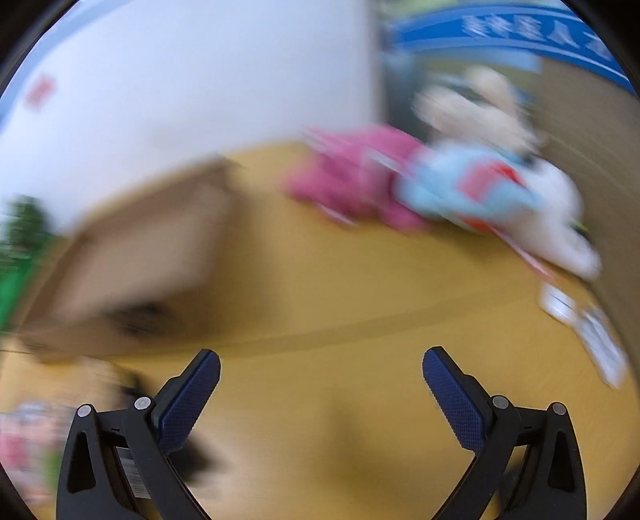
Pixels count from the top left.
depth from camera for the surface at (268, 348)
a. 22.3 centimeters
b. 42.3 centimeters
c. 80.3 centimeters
a. 22.3 centimeters
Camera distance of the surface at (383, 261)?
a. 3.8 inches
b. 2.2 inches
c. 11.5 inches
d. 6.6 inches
c. 11.5 inches
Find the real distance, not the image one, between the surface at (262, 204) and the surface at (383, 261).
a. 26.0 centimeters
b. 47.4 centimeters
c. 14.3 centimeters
a. 26.0 centimeters
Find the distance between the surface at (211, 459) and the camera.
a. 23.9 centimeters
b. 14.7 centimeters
b. 14.7 centimeters
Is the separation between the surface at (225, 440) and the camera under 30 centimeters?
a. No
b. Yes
b. Yes
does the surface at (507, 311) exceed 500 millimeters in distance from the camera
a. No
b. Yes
a. No
